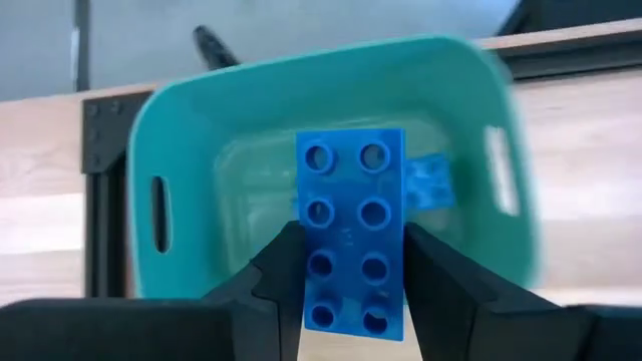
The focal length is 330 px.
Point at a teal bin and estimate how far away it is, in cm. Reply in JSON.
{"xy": [182, 131], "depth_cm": 21.0}
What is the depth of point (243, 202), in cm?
24.9
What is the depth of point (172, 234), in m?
0.204
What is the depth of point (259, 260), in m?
0.077
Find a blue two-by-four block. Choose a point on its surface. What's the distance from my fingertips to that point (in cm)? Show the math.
Where the fingertips would meet: pixel (354, 240), depth ≈ 11.0 cm
Blue two-by-four block: pixel (350, 231), depth ≈ 9.4 cm
Forward = object depth - fingertip depth = 9.4 - 11.0 = -1.6 cm
Right of the fingertips ≈ -0.3 cm
Down from the fingertips ≈ -0.5 cm
Total distance = √(forward² + right² + down²) = √((-1.6)² + (-0.3)² + (-0.5)²) = 1.7 cm
